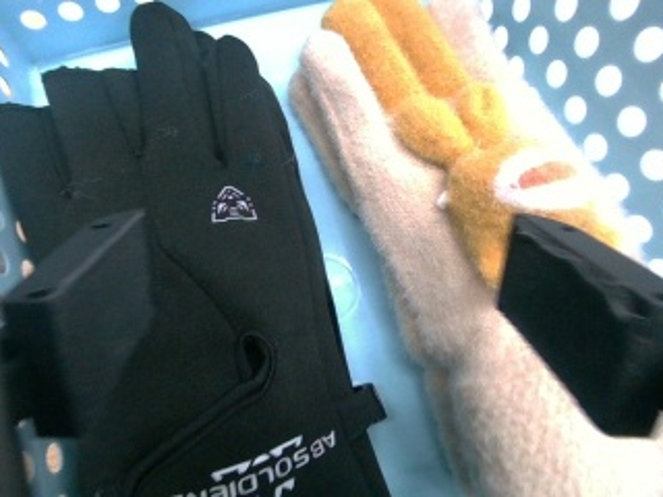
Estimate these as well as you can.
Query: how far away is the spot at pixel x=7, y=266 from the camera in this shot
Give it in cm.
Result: 13.1 cm
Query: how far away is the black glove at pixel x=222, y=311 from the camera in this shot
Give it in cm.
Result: 12.9 cm
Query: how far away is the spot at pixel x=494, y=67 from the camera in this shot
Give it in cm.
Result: 16.5 cm
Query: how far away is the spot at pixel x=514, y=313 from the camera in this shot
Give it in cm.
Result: 9.5 cm
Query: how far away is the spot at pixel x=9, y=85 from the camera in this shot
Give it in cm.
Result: 16.4 cm
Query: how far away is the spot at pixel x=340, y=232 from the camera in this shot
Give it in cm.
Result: 17.4 cm
